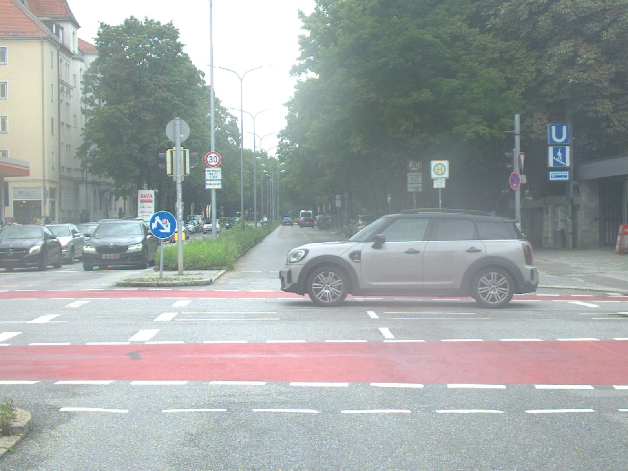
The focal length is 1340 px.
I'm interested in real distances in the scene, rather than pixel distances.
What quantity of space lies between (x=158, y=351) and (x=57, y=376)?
8.23ft

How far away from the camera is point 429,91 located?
4617 centimetres

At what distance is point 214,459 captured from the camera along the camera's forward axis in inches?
331

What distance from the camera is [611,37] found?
152ft

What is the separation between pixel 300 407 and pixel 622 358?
4.94 metres

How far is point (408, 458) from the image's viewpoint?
27.9 ft

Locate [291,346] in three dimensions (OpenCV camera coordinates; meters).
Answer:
(-0.27, 1.28, 15.61)

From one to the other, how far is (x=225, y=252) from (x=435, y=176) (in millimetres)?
18620

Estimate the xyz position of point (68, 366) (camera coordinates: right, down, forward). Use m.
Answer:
(-2.49, 1.32, 13.66)

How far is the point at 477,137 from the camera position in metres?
50.7

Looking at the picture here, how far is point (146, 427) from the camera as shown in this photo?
967 cm

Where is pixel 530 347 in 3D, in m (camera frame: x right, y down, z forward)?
(2.48, 1.28, 15.48)

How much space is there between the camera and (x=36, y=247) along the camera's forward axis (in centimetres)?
3994

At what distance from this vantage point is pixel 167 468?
26.6ft

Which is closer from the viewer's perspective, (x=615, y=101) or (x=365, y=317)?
(x=365, y=317)

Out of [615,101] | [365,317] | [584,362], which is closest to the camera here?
[584,362]

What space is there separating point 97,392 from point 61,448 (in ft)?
9.49

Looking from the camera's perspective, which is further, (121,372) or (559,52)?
(559,52)

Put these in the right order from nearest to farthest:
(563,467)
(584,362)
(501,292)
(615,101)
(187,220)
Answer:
(563,467)
(584,362)
(501,292)
(187,220)
(615,101)

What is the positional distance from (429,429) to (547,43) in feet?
137

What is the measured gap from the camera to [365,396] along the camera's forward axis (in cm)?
1137

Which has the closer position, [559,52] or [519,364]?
[519,364]

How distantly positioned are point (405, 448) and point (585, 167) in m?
39.3
